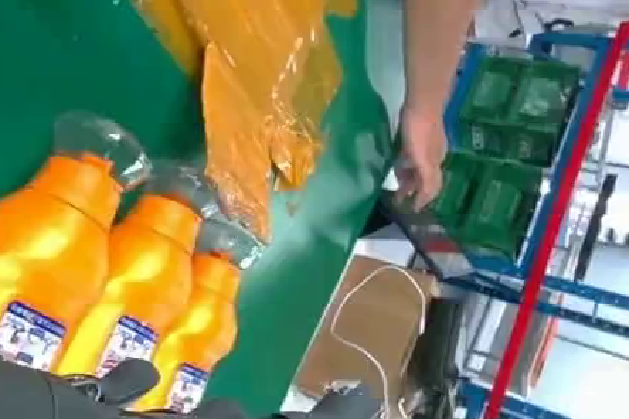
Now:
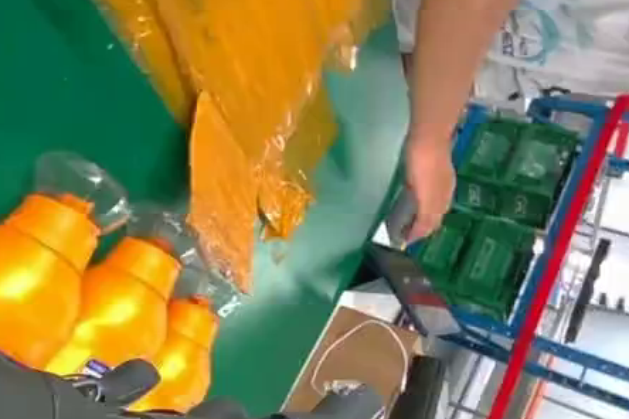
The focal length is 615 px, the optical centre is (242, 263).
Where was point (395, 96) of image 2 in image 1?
[396, 41]
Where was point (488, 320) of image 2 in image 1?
[497, 263]
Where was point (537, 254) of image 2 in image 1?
[544, 193]
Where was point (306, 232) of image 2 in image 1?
[318, 182]
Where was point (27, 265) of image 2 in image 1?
[55, 225]
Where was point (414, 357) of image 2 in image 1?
[431, 299]
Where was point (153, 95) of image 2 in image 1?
[162, 50]
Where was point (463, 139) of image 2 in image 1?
[464, 81]
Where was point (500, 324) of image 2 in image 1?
[510, 266]
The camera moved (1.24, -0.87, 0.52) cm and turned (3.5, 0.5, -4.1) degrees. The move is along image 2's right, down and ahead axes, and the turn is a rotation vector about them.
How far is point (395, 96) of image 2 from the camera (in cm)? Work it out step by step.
Match in image 1: (396, 41)
Lens distortion: small
With the camera's turn undone = (396, 41) rotated by (-3.5, -0.5, 4.1) degrees = (401, 94)
Parallax in x = 401 - 395 = 6 px, too small to triangulate
Estimated depth ~ 81.1 cm
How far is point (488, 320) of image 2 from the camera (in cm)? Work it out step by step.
Match in image 1: (497, 263)
Lens distortion: small
With the camera's turn undone = (497, 263) rotated by (-3.5, -0.5, 4.1) degrees = (489, 319)
Parallax in x = 489 - 488 = 1 px, too small to triangulate
Estimated depth ~ 256.1 cm
